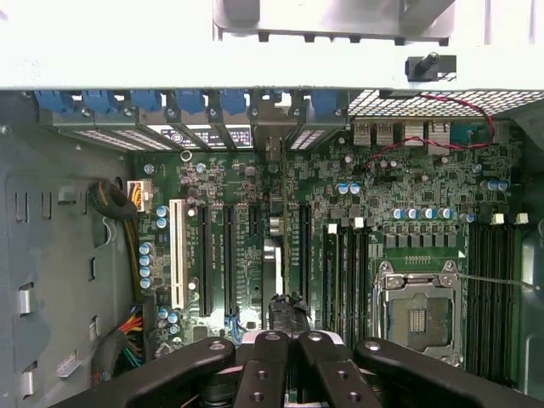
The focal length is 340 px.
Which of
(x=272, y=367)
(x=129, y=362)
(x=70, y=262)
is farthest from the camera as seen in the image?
(x=129, y=362)

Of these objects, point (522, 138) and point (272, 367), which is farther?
point (522, 138)

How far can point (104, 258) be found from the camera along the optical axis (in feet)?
0.754

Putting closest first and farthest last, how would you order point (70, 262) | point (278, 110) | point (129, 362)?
point (278, 110), point (70, 262), point (129, 362)

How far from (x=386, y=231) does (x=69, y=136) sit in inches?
9.23

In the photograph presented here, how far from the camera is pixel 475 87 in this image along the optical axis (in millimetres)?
125

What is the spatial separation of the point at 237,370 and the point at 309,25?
280mm

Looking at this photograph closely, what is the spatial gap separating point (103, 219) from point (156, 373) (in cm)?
16.2

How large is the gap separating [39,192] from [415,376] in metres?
0.178

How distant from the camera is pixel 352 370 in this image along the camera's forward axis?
8.7 centimetres

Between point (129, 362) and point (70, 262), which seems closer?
point (70, 262)

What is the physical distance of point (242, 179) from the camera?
0.893ft

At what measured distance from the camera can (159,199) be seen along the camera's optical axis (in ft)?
0.886

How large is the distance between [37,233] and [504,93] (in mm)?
253

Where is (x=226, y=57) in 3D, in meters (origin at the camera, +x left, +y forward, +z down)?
(0.016, 0.120, -0.054)

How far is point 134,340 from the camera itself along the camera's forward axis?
24.9 cm

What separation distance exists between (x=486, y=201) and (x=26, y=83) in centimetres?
31.6

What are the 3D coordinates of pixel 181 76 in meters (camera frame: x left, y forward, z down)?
(0.033, 0.121, -0.047)

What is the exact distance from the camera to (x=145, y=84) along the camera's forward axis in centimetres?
12.1

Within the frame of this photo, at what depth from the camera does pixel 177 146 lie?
0.244 m

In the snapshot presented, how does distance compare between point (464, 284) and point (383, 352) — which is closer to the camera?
point (383, 352)

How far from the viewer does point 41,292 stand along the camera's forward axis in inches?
6.46

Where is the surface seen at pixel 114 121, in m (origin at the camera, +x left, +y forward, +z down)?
(0.076, 0.161, -0.042)
